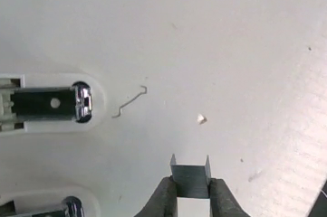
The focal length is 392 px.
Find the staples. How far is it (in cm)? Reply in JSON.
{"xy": [190, 177], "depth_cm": 13.2}
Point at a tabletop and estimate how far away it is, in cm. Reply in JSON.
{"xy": [219, 3], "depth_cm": 18.2}
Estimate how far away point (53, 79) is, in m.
0.184
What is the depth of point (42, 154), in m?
0.189
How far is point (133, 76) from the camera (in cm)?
18.5
